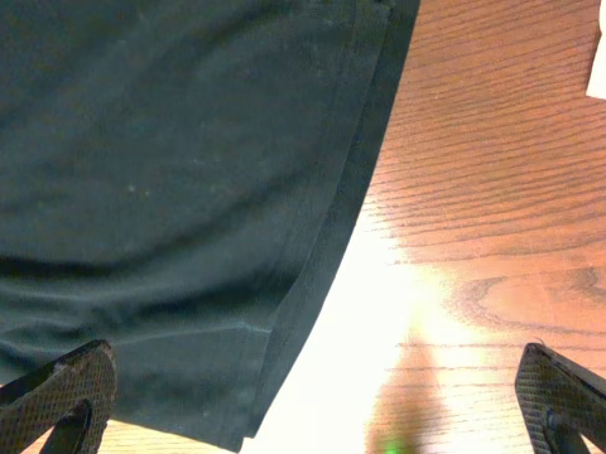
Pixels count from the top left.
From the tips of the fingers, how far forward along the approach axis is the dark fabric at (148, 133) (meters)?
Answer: 0.200
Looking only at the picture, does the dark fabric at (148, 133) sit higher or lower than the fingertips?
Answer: higher
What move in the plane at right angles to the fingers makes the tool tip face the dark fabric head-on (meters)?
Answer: left: 0.112; up: 0.014
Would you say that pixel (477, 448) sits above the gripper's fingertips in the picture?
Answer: no
